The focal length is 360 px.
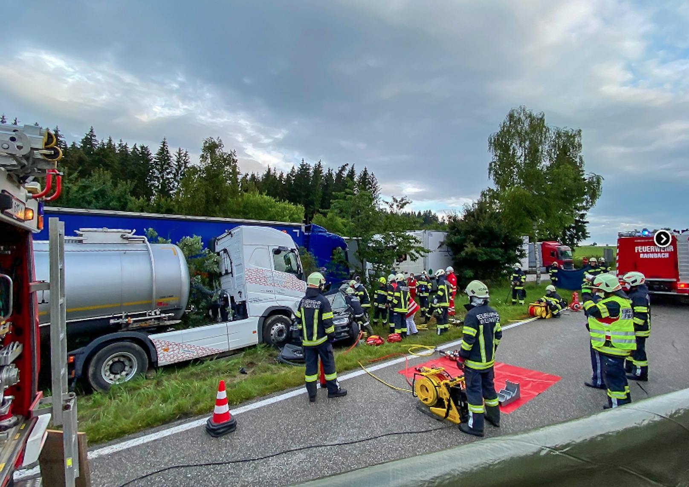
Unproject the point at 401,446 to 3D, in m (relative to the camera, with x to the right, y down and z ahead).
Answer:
(0.60, 2.16, 3.82)

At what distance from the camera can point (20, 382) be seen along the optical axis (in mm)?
2602

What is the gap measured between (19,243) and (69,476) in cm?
168

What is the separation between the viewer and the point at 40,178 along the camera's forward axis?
2500 mm

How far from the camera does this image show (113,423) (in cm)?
426

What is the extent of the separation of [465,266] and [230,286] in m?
15.2

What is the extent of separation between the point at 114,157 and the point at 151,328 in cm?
3729

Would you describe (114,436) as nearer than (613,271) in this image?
Yes

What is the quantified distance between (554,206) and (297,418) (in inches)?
721

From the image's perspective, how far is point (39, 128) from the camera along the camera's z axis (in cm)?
207

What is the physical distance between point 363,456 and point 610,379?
126 inches

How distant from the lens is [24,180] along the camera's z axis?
2299 mm

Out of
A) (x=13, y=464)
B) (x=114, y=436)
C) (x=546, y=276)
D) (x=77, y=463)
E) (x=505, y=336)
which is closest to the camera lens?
(x=13, y=464)

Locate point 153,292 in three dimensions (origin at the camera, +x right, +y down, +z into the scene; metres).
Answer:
(-3.60, 0.92, 6.78)

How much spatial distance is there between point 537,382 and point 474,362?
228cm

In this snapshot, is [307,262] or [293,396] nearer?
[293,396]

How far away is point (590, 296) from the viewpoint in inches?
312

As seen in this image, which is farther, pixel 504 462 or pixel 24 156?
pixel 24 156

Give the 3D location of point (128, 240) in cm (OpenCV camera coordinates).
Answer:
(-424, -5, 705)

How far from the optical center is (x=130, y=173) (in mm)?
37500

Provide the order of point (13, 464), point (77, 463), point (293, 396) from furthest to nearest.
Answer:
1. point (293, 396)
2. point (77, 463)
3. point (13, 464)

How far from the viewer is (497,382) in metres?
5.72

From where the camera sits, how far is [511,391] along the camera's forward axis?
4992 mm
